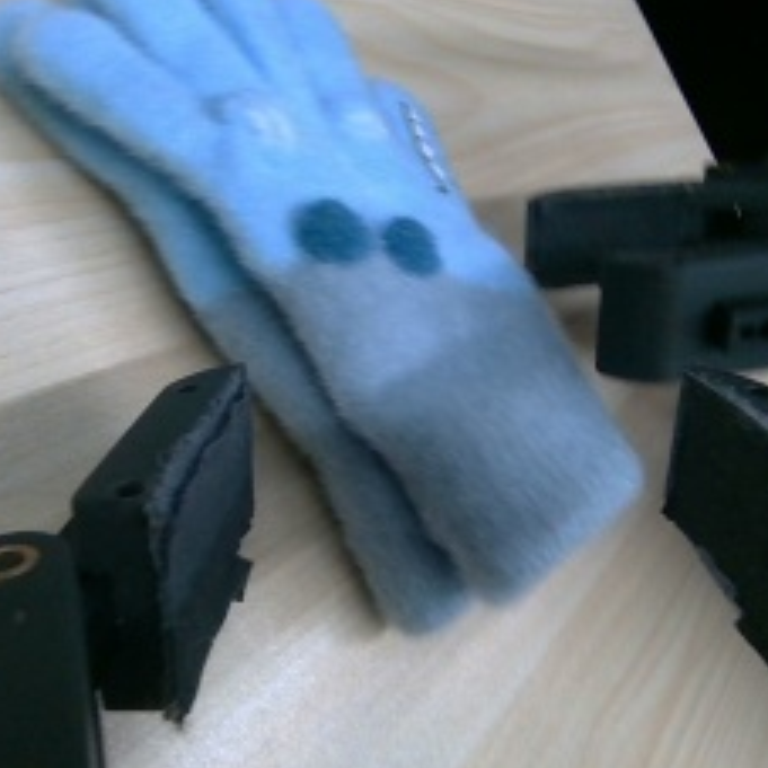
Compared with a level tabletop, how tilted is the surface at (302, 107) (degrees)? approx. 15 degrees
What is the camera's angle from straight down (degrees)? approx. 48 degrees
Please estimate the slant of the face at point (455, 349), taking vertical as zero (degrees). approx. 77 degrees
